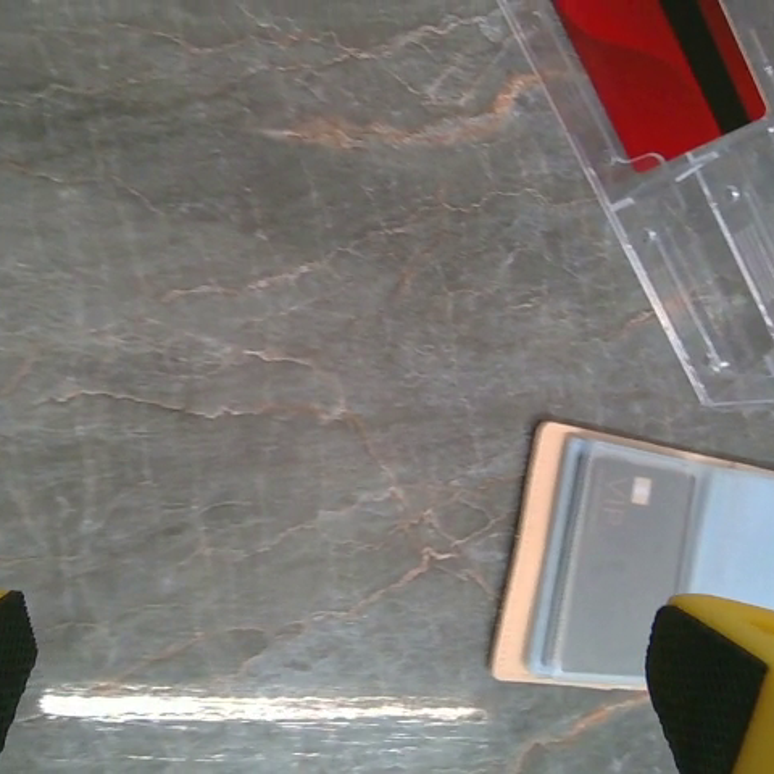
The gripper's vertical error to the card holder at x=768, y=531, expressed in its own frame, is 108 mm down.
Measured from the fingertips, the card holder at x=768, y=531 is 271 mm away.
